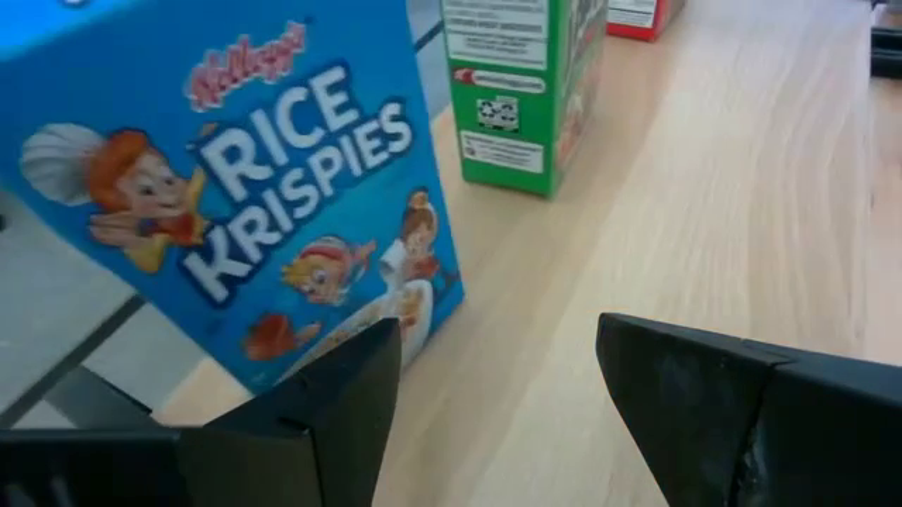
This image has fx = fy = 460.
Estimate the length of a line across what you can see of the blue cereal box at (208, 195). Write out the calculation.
Physical size ≈ 8.8 cm
Edges: (17, 195), (441, 195)
Size in pixels = 441 − 17 = 424 px
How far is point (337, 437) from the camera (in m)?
0.066
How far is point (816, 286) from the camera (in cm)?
15.5
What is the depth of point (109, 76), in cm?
6.1
